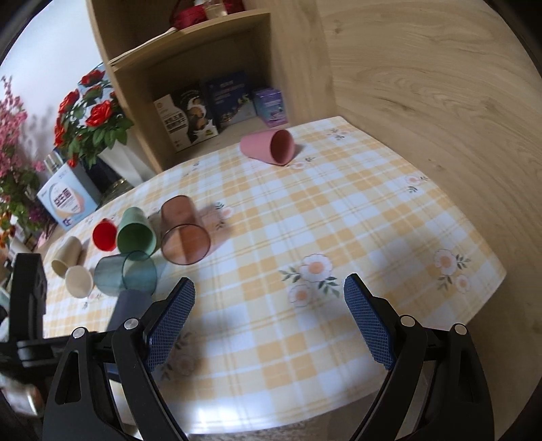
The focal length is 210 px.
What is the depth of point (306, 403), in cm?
13.8
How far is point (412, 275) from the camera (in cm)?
19.5
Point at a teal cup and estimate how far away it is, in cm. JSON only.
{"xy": [136, 234], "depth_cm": 32.8}
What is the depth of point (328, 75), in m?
0.453
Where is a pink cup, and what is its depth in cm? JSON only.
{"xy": [254, 144], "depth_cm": 39.8}
